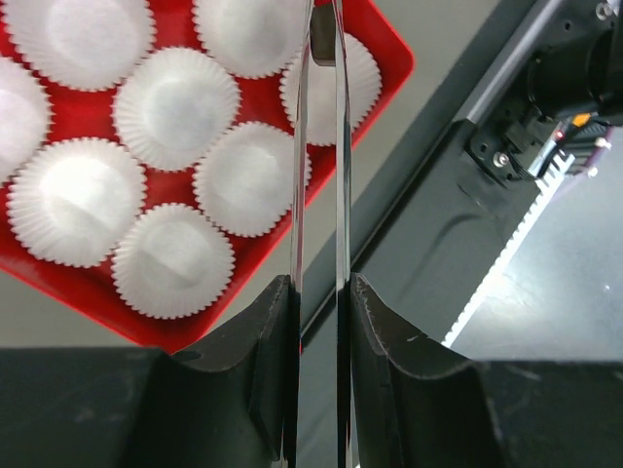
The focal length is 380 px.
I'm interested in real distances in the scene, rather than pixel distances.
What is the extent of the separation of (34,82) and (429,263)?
31.5 centimetres

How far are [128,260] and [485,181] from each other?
304 millimetres

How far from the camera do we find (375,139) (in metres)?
0.31

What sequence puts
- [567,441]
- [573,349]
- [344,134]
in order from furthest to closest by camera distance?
1. [573,349]
2. [344,134]
3. [567,441]

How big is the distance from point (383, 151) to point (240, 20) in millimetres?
145

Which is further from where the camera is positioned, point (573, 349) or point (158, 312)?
point (573, 349)

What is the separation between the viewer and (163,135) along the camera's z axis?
0.24m

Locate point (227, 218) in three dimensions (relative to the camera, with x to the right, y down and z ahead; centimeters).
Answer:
(-6.0, -1.1, 25.7)

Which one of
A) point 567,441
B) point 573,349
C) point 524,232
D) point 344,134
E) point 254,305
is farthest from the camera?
point 573,349

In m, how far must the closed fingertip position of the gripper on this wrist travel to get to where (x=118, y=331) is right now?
0.13

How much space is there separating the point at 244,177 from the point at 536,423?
0.25m

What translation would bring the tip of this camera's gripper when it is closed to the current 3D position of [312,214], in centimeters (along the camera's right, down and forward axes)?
(-0.4, -3.5, 15.7)

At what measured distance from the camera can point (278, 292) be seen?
0.398 ft

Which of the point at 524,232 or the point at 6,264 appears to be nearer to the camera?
the point at 6,264

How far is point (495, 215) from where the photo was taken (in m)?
0.36

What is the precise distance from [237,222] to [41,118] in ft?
0.41

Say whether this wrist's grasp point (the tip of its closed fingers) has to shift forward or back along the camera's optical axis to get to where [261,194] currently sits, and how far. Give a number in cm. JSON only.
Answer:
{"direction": "forward", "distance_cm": 11.8}

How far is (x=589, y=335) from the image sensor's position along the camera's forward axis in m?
0.43

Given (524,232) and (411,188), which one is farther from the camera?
(524,232)

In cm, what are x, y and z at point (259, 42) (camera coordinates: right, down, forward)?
(-3.9, -13.0, 25.6)

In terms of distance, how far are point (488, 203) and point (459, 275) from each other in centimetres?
7.2

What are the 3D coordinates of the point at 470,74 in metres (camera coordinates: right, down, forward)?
(0.139, -0.144, 0.341)

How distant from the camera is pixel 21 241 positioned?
0.22 metres

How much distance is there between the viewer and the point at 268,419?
0.09 meters

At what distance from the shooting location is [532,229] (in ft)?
1.25

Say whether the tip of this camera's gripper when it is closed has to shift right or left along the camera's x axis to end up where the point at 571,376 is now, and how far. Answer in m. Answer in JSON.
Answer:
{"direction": "right", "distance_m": 0.021}

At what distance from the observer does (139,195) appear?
235mm
